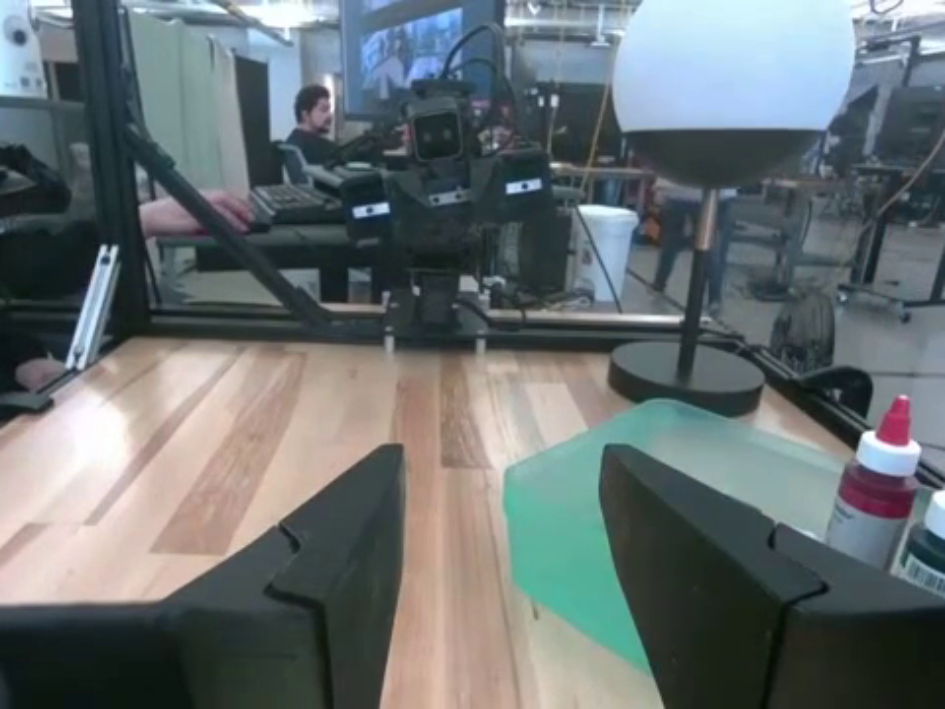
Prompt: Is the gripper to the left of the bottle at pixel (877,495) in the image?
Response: Yes

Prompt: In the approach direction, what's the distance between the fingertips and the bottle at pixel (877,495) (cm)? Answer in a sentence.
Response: Moving straight along its axis, the tool tip reaches the level of the bottle at pixel (877,495) after 19.7cm.

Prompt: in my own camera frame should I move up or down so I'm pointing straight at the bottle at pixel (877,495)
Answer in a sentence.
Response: Seen from the hand camera, aiming at the bottle at pixel (877,495) calls for a shift down.

